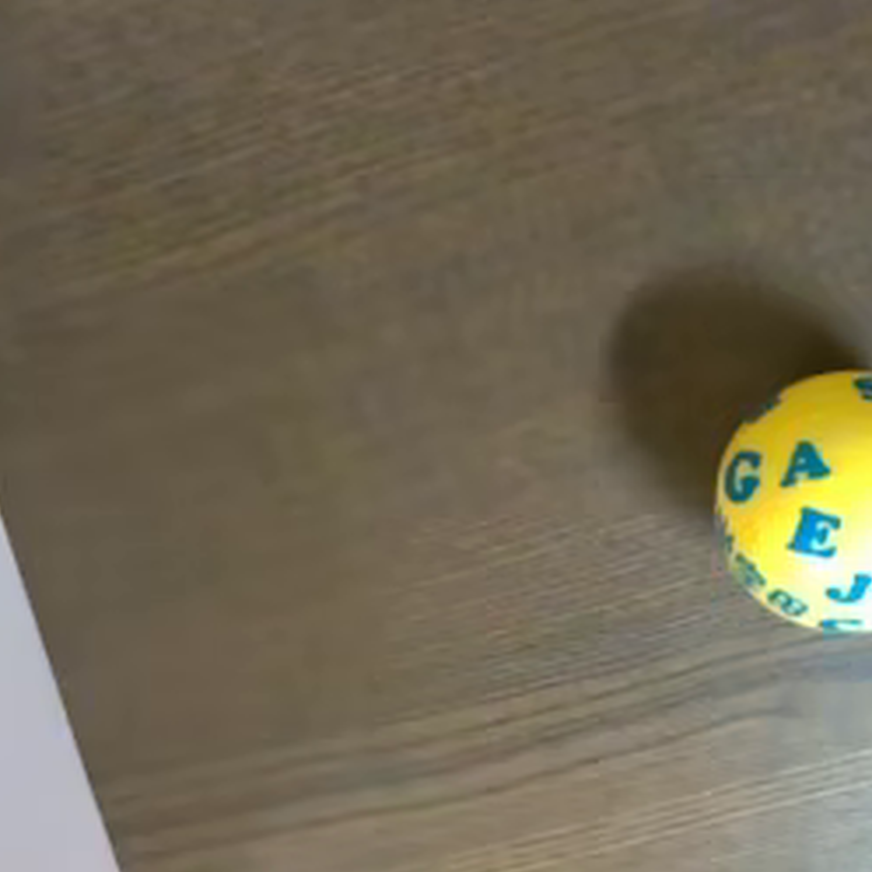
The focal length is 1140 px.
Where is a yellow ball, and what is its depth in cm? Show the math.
Location: (849, 467)
Opposite edges: (852, 372), (852, 628)
Apparent size = 628 - 372 = 256 px
Real size ≈ 6.2 cm
Depth = focal length · real size / apparent size = 1140 · 6.2 / 256 = 27.6 cm
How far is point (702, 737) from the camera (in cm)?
33.8
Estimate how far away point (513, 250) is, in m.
0.320
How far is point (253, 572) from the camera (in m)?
0.340
